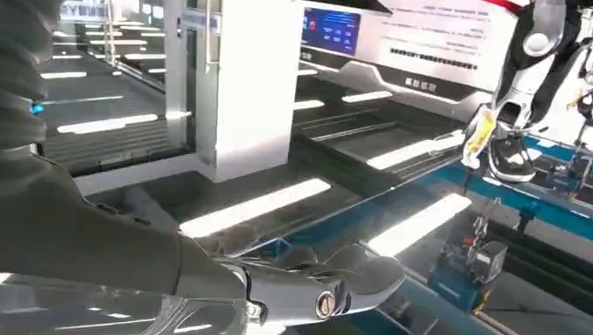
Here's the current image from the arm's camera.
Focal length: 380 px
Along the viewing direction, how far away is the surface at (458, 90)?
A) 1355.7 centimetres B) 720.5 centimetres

B

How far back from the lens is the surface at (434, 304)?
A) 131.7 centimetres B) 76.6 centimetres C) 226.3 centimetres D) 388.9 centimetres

C

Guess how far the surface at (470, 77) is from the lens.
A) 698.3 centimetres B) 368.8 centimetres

A

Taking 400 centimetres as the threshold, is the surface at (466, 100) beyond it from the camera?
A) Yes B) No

A

